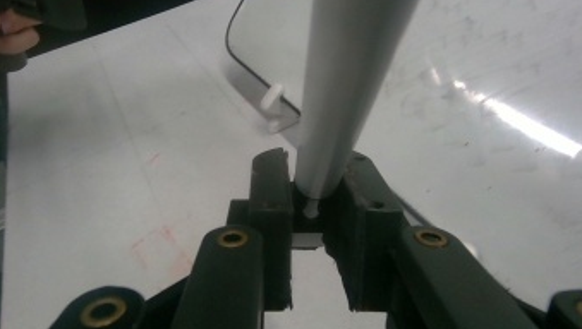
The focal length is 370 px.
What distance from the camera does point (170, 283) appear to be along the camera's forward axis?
0.723ft

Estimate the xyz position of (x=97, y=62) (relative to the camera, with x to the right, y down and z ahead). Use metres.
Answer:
(-0.230, -0.121, 0.429)

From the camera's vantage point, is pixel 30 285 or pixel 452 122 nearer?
pixel 452 122

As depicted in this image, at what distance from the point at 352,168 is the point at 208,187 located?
0.631 ft

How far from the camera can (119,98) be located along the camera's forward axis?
36.8 cm

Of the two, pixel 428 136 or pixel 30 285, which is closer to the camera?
pixel 428 136

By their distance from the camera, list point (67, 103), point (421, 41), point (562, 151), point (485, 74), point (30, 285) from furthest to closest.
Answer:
point (67, 103) > point (30, 285) > point (421, 41) > point (485, 74) > point (562, 151)

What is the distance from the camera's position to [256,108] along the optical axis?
0.324m

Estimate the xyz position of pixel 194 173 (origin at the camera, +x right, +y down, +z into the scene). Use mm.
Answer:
(-73, 7, 280)

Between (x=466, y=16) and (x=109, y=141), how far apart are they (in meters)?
0.288

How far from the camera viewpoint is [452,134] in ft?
0.618

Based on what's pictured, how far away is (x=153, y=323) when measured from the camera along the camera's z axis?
0.060 m

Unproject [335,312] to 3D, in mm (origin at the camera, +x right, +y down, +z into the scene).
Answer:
(23, 77, 195)

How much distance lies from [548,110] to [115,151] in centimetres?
29.9

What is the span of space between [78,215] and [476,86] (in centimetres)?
27.1

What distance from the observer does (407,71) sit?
21.2 cm

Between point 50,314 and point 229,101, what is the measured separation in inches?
8.22

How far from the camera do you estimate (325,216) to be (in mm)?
94

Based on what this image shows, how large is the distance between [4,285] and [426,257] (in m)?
0.276

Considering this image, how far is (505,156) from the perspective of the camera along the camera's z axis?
170 millimetres

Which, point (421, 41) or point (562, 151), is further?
point (421, 41)

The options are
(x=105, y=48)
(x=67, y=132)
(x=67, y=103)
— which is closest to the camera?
(x=67, y=132)

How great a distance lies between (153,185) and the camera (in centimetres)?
27.8
